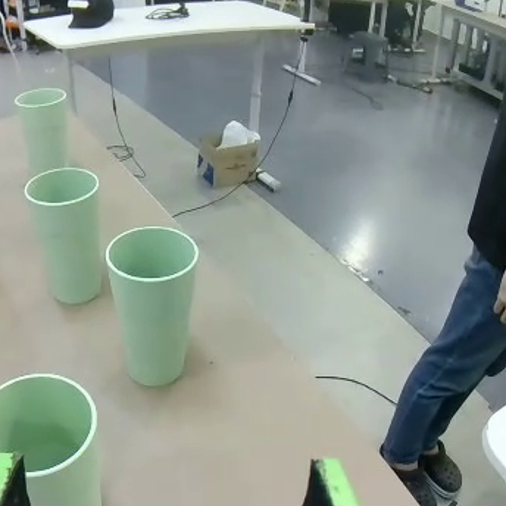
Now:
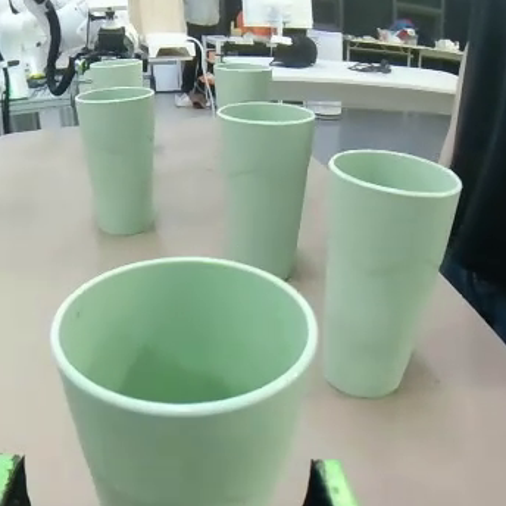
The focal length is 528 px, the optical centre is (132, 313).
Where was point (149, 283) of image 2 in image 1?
[10, 392]
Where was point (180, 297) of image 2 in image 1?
[27, 394]
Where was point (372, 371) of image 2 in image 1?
[159, 370]
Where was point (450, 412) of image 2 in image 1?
[221, 383]
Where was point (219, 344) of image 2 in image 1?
[53, 410]
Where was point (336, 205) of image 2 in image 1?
[113, 281]
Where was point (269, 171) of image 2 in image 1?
[69, 232]
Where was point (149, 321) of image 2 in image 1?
[14, 408]
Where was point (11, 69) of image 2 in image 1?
out of view
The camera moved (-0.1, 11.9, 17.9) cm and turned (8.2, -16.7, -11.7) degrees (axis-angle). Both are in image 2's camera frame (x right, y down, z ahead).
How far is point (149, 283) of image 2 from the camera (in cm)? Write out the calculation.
Same point in image 1: (10, 392)
Lens distortion: small
With the camera's turn undone = (10, 392) rotated by (-8.2, 16.7, 11.7) degrees = (143, 457)
Shift in y = 457 - 283 = 174 px
Pixels from centre = 457 - 313 = 144 px
Depth = (focal length · move down - pixels from centre · move ahead) / shift = (528 · 11.9 - 144 · 17.9) / 174 = (6283.2 - 2577.6) / 174 = 3705.6 / 174 = 21.3 cm
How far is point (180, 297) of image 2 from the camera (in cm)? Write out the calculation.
Same point in image 1: (27, 394)
Lens distortion: small
With the camera's turn undone = (27, 394) rotated by (-8.2, 16.7, 11.7) degrees = (159, 463)
Shift in y = 463 - 297 = 166 px
Pixels from centre = 463 - 313 = 150 px
Depth = (focal length · move down - pixels from centre · move ahead) / shift = (528 · 11.9 - 150 · 17.9) / 166 = (6283.2 - 2685) / 166 = 3598.2 / 166 = 21.7 cm
